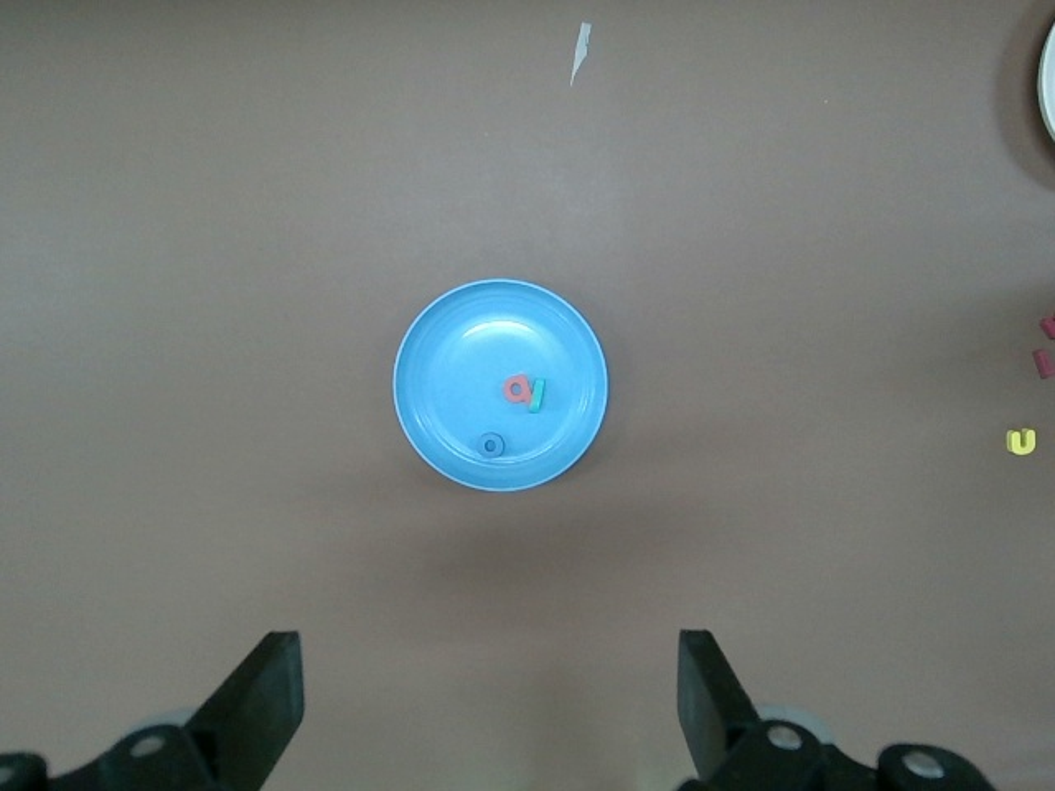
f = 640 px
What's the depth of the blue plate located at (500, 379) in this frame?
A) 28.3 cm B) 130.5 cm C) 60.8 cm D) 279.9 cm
C)
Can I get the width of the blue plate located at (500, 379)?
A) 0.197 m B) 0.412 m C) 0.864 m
A)
